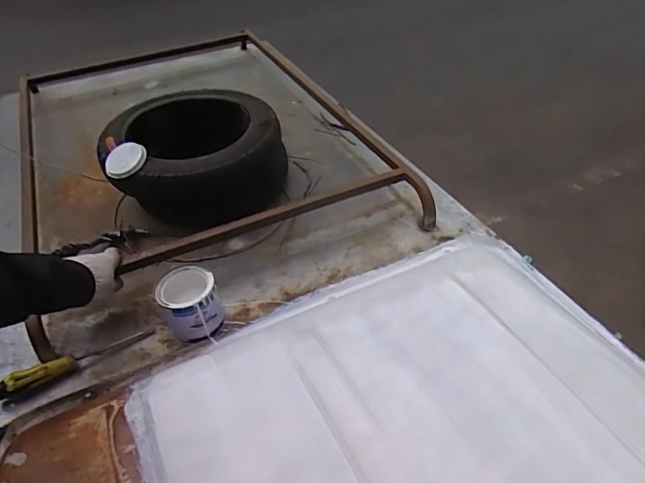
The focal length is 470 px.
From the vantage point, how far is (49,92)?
4.500ft

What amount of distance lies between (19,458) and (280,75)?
3.742 feet

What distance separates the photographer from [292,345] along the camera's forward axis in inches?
25.30

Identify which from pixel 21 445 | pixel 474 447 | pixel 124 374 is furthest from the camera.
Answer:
pixel 124 374

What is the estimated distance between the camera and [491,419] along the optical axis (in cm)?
55.1

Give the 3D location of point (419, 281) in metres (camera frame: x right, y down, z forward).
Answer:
(0.156, 0.065, 0.750)

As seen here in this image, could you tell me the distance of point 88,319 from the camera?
0.773 meters

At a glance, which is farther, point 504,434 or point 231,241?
point 231,241

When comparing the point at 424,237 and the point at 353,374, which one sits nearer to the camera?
the point at 353,374

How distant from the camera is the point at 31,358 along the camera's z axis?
724 mm

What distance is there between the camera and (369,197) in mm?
994

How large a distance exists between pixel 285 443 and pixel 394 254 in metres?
0.430

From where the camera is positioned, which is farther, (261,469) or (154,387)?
(154,387)

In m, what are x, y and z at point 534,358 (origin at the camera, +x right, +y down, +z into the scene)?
(0.283, 0.157, 0.623)

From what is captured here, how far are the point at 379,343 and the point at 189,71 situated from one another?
1.222m

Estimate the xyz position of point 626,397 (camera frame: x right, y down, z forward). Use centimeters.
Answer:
(37.5, 19.2, 57.6)

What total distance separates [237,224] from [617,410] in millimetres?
613

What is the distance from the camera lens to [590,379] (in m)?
0.597

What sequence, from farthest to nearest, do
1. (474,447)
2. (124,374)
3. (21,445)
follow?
1. (124,374)
2. (21,445)
3. (474,447)

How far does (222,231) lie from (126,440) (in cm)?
36.6

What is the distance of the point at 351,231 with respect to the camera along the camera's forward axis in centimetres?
92.5

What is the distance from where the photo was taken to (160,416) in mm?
587

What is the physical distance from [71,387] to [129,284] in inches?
8.14
